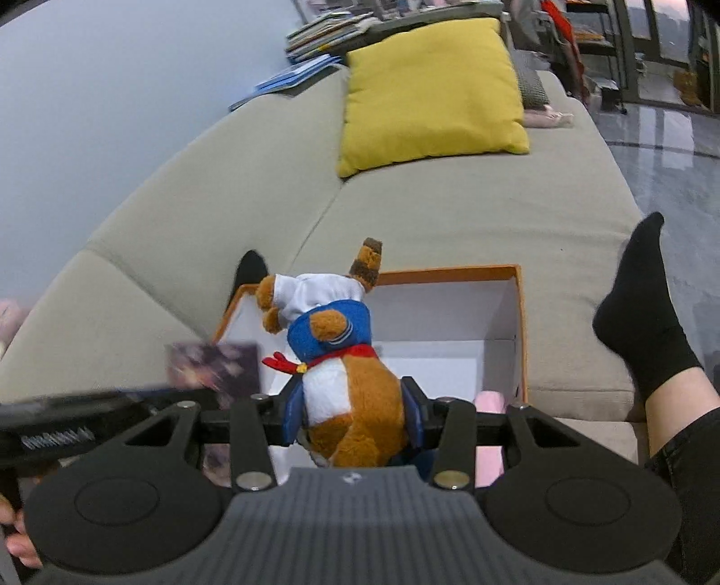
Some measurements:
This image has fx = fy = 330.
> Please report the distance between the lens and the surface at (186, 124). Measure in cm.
68.0 centimeters
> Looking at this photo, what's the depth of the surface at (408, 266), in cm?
47.4 centimeters
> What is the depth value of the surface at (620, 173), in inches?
18.2 inches
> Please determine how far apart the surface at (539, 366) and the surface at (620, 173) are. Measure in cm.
47.6 centimeters
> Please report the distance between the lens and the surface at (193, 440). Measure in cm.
7.2 centimeters
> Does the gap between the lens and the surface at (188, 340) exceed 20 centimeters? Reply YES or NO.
YES
